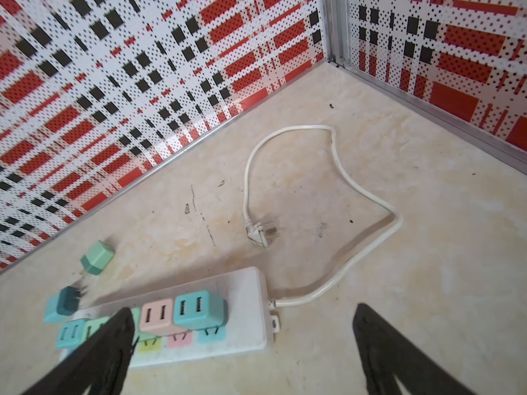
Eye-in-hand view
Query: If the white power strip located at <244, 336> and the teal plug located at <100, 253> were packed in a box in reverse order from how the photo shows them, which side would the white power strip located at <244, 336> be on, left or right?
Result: Left
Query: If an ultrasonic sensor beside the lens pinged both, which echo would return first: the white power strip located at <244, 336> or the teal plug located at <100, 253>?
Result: The white power strip
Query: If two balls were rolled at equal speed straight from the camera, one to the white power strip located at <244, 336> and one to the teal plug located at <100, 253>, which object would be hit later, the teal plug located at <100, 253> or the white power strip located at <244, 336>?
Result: The teal plug
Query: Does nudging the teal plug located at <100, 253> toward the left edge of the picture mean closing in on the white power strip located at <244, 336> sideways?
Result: No
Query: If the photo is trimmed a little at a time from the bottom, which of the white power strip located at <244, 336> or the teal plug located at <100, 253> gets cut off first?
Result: The white power strip
